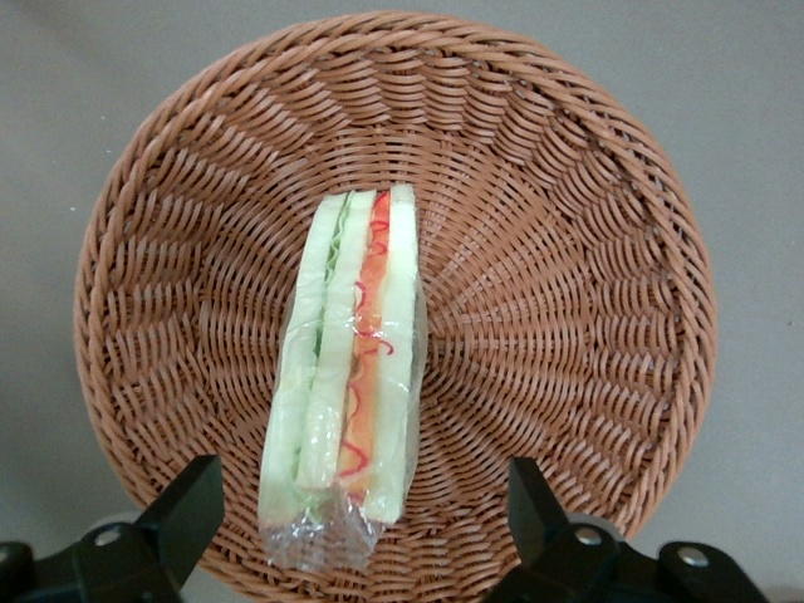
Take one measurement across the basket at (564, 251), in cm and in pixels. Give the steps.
True span ≈ 28.8 cm
Edge pixels: (74, 307), (715, 307)
Span in the image = 715 - 74 = 641 px
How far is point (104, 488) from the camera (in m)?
0.301
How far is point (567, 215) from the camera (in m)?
0.248
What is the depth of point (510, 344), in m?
0.259
